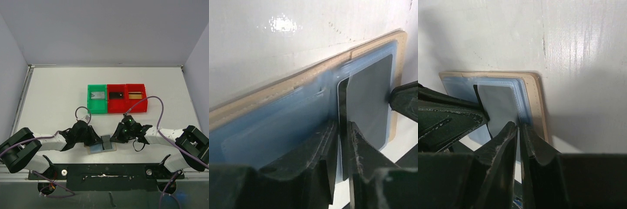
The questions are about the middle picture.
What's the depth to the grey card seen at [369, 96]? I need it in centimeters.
It's 16.3 centimeters away.
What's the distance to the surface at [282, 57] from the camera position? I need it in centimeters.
Its depth is about 10.8 centimeters.
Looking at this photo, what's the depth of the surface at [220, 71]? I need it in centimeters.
Looks like 9.3 centimeters.
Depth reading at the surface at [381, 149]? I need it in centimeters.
Roughly 22.2 centimeters.
